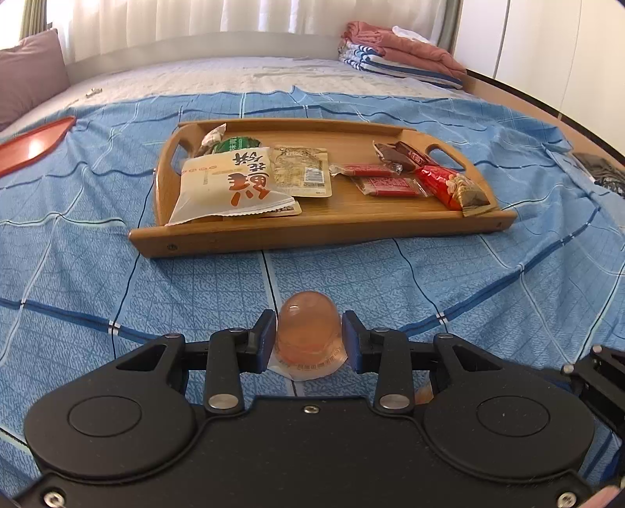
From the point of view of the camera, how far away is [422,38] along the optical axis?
1179 mm

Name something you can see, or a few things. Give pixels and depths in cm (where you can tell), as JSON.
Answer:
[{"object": "peach jelly cup", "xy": [307, 332], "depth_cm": 13.8}, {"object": "red tray lid", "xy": [35, 144]}, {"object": "wooden tray", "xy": [324, 231], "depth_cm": 21.8}]

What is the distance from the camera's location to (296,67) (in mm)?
995

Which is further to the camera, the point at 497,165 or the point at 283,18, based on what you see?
the point at 283,18

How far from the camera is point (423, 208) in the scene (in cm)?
27.7

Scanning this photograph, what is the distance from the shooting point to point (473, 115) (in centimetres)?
70.3

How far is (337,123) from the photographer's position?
0.409 m

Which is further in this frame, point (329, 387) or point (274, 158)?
point (274, 158)

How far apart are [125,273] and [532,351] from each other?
0.307m

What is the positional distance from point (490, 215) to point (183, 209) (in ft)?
0.932

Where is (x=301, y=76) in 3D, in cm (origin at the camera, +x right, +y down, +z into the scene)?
(-3.5, -56.4, 85.3)

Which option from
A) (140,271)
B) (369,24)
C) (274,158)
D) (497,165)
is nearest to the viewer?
(140,271)

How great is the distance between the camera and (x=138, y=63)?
1.073 meters

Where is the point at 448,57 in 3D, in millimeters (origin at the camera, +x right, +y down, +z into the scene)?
(657, -906, 1073)

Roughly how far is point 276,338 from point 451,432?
0.105 metres

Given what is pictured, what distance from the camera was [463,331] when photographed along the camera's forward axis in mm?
176

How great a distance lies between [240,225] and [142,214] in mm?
107

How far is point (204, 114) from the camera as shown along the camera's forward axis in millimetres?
419
